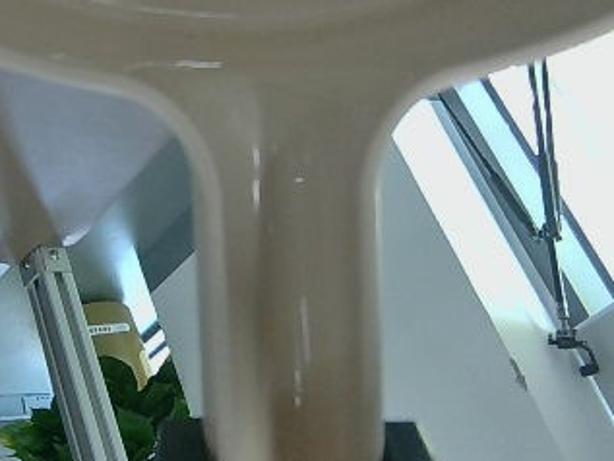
Which is further into the scene, the spot at pixel <231, 51> or the spot at pixel <549, 359>?
=> The spot at pixel <549, 359>
What depth does the camera see the spot at pixel <429, 425> at?
=> 181.9 cm
Find the distance between the spot at pixel <231, 297> and the camera.
=> 14.5 cm
Is the spot at pixel <221, 124> or the spot at pixel <103, 107> the nearer one?
=> The spot at pixel <221, 124>
How long would a straight line from the spot at pixel <429, 425> to the spot at pixel <367, 365> be?
=> 172.9 cm
